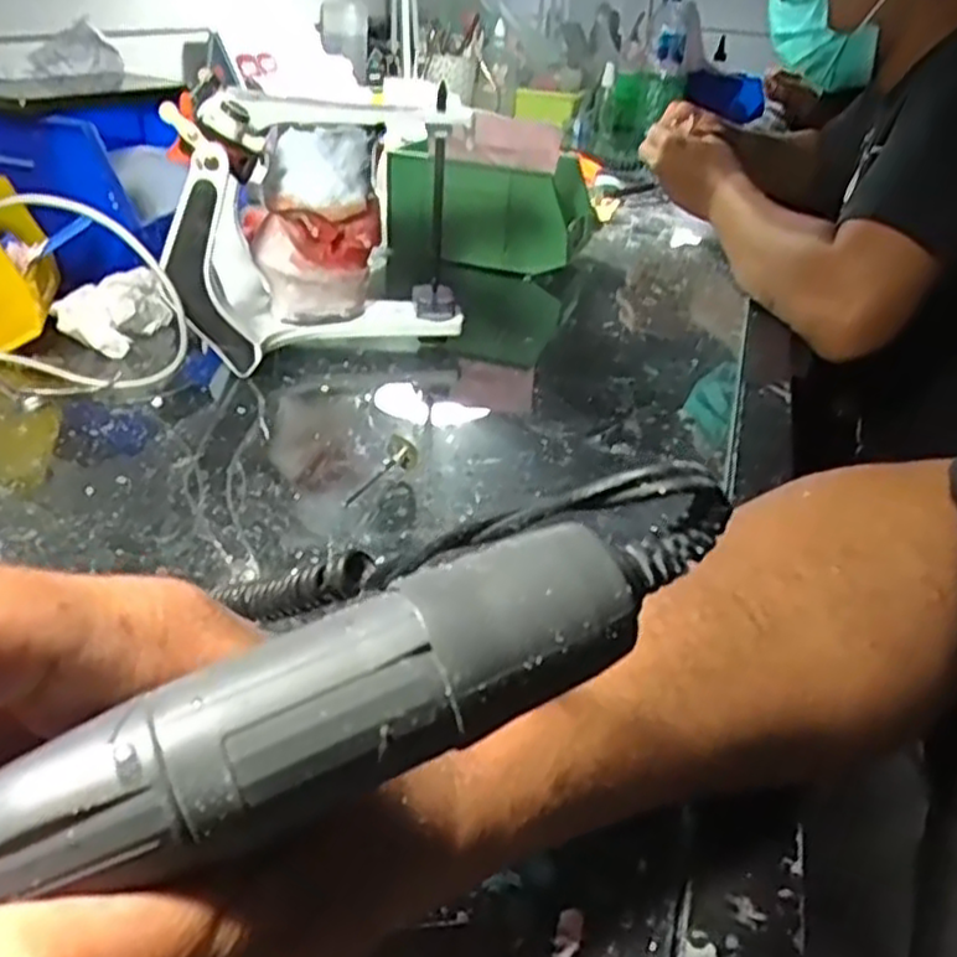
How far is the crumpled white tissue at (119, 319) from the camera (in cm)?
52.6
